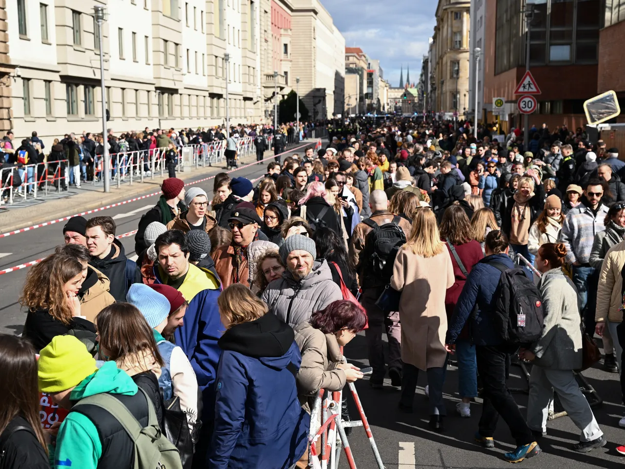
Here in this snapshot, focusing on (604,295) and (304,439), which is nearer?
(304,439)

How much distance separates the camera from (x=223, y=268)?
6.99m

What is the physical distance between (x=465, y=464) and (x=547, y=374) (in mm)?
1014

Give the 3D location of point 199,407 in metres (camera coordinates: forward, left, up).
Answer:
(4.34, 0.63, -0.96)

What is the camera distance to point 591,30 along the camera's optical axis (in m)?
41.1

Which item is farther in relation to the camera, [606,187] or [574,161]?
[574,161]

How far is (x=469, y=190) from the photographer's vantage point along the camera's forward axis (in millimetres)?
13139

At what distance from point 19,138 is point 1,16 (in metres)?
4.47

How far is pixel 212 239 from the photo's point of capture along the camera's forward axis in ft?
23.8

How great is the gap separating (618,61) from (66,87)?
74.2 ft

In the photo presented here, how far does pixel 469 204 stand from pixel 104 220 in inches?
239

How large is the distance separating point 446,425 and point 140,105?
3948cm

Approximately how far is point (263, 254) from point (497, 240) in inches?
75.1

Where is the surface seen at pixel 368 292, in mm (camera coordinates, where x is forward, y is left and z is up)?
(7740, -558, -577)

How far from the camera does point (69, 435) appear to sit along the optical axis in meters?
3.11

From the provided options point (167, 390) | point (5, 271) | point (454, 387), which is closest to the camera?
point (167, 390)

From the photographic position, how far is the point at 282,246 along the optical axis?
18.9ft

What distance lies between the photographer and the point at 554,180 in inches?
453

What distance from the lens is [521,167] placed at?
529 inches

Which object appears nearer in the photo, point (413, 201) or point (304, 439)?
point (304, 439)

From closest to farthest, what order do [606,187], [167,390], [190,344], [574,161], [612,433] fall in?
[167,390] < [190,344] < [612,433] < [606,187] < [574,161]

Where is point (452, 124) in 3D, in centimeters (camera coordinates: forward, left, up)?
(6212, -1117, 875)

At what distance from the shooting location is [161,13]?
154ft
